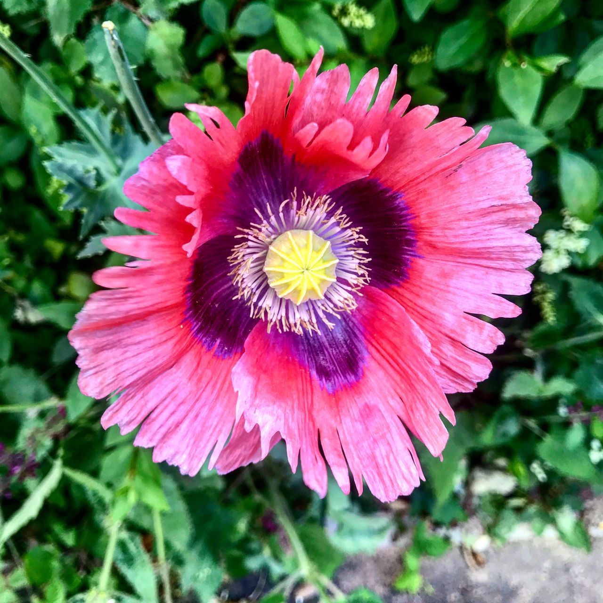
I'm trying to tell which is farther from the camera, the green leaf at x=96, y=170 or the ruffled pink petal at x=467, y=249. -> The green leaf lies farther out.
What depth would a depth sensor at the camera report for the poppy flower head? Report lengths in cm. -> About 18.3 centimetres.
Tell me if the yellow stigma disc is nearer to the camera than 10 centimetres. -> no
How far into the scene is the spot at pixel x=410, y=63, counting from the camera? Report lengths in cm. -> 21.5 centimetres from the camera.
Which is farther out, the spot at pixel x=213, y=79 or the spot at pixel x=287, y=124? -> The spot at pixel x=213, y=79 is deeper.
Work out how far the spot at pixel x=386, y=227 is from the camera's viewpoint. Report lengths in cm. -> Depth: 18.4 centimetres.
